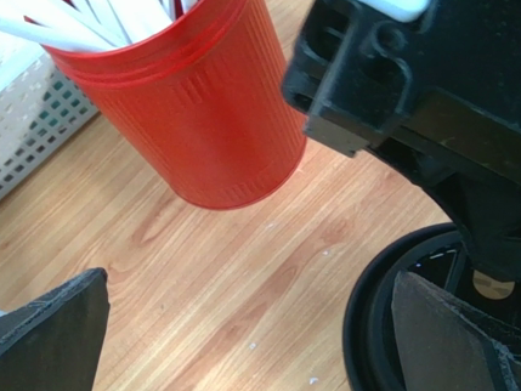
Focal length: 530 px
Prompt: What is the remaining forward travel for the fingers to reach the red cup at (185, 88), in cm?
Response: Approximately 11.3 centimetres.

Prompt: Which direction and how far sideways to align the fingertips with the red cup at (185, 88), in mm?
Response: It's 30 millimetres to the left.

